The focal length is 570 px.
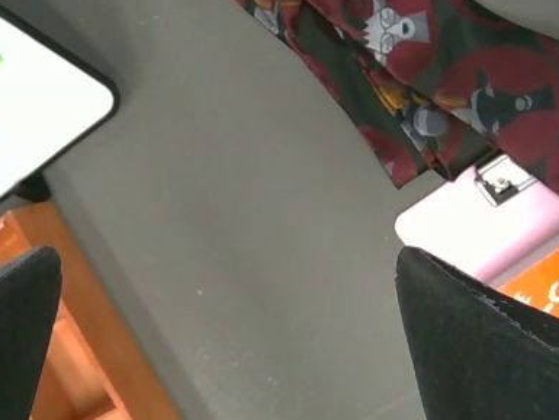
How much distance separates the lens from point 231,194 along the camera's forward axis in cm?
42.2

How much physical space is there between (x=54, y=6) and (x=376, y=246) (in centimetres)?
31.3

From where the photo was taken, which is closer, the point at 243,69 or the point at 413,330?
the point at 413,330

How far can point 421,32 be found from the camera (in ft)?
1.139

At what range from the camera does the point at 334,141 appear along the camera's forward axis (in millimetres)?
394

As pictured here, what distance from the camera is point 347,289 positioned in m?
0.408

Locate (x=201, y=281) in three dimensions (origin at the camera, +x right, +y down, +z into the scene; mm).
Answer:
(-61, 55, 440)

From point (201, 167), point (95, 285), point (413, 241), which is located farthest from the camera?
point (95, 285)

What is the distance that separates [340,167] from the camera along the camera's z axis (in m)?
0.396

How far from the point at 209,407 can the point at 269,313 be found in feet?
0.319

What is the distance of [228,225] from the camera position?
42.7 centimetres

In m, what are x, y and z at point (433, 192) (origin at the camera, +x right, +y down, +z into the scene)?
(0.101, -0.012, 0.381)

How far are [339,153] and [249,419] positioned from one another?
0.218 metres

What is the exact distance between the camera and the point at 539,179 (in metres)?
0.335

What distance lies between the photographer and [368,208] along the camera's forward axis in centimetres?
39.5

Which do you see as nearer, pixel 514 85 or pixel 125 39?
pixel 514 85

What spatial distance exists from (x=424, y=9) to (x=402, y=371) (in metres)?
0.242

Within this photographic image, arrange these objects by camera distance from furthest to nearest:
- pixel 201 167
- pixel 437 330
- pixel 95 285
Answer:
pixel 95 285 → pixel 201 167 → pixel 437 330

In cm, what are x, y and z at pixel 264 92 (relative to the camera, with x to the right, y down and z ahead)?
(-1.1, -8.4, 40.2)

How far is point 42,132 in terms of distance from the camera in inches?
16.11

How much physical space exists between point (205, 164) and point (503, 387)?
1.137 ft

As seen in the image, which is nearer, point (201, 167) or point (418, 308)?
point (418, 308)

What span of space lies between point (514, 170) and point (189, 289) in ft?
0.812
